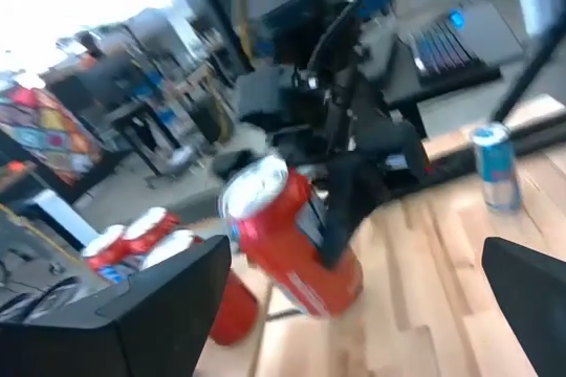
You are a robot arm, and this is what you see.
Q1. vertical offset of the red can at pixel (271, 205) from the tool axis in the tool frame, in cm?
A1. 2.6 cm down.

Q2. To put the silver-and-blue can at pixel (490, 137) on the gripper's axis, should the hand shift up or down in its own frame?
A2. Down.

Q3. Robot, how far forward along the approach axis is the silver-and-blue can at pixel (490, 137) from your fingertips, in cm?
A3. 37.7 cm.

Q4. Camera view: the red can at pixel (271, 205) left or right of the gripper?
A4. Left.

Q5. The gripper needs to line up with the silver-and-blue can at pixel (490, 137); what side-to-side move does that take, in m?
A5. 0.217 m to the right.

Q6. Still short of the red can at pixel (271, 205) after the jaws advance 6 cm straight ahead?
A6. Yes.

